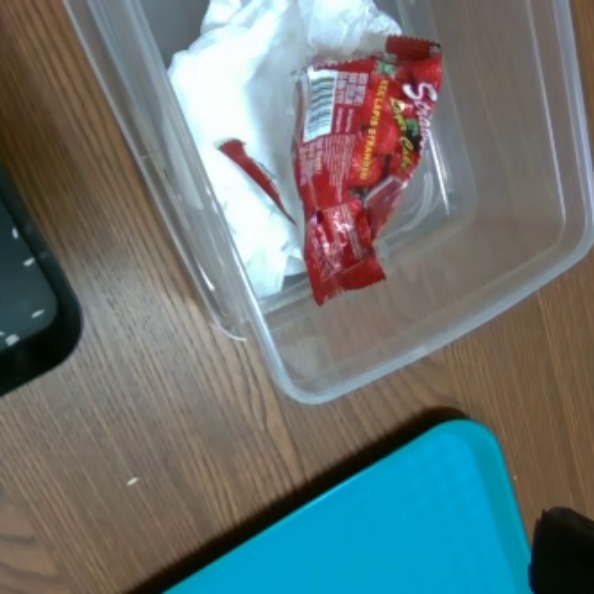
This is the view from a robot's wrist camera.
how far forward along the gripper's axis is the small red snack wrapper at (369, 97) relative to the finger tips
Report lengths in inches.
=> 8.5
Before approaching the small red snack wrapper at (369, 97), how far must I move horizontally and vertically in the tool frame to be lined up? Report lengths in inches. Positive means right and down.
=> 2.0, -1.9
